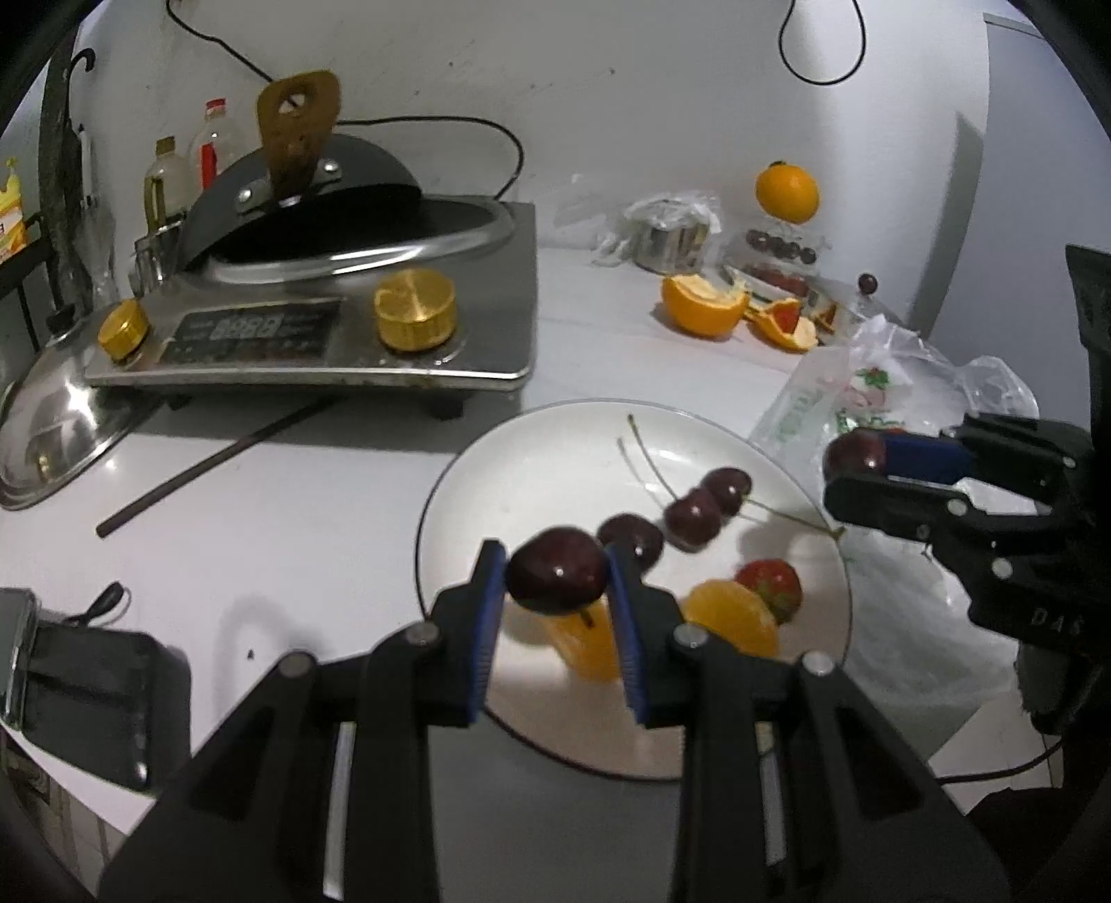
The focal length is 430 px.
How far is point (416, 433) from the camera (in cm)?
24.4
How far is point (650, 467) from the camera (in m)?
0.225
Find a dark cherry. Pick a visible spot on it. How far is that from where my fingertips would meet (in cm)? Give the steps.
Where the fingertips would meet: at (552, 559), depth ≈ 13.1 cm
Dark cherry: at (556, 572), depth ≈ 10.4 cm
Forward = object depth - fingertip depth = 10.4 - 13.1 = -2.7 cm
Right of the fingertips ≈ 0.1 cm
Down from the fingertips ≈ -0.4 cm
Straight-line distance = sqrt(forward^2 + right^2 + down^2) = sqrt((-2.7)^2 + 0.1^2 + (-0.4)^2) = 2.7 cm
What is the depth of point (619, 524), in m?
0.167
